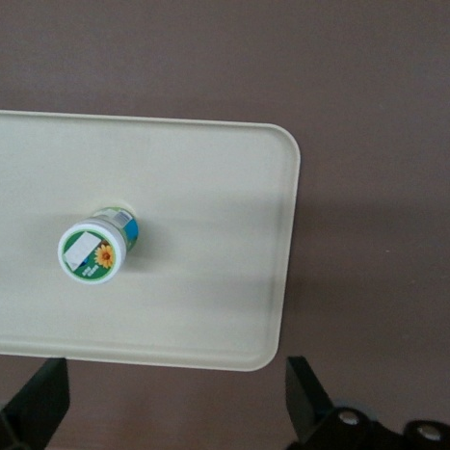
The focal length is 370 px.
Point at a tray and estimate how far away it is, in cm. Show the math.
Location: (8, 178)
Edges: (93, 359), (106, 116)
Size in pixels = sqrt((106 - 93)**2 + (359 - 116)**2) = 243 px
True size ~ 27.1 cm
Depth = focal length * true size / size in pixels = 370 * 27.1 / 243 = 41.3 cm
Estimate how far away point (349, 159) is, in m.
0.364
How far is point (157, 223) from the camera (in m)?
0.386
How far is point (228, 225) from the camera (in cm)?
38.4
